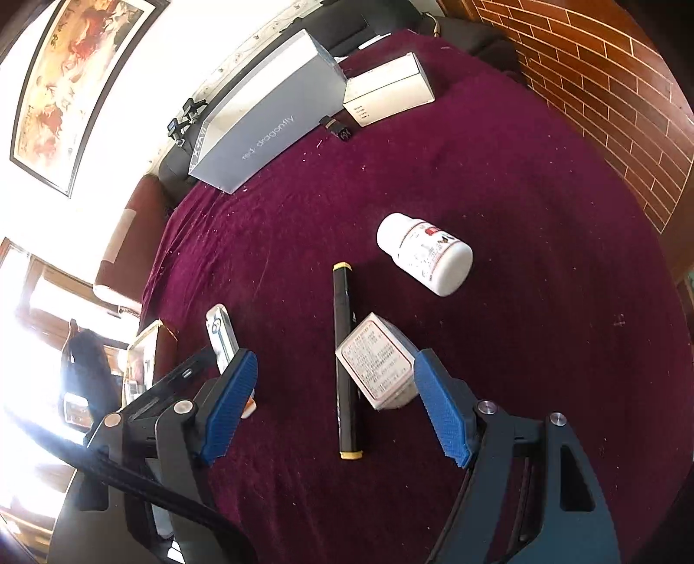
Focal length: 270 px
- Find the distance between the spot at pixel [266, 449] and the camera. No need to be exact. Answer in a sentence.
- I'd say 8 in.
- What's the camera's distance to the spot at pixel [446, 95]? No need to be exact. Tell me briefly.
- Looks like 9 in.
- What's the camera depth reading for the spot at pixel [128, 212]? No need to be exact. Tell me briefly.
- 52 in.
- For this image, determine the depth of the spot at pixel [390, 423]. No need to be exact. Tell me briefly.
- Maybe 6 in.
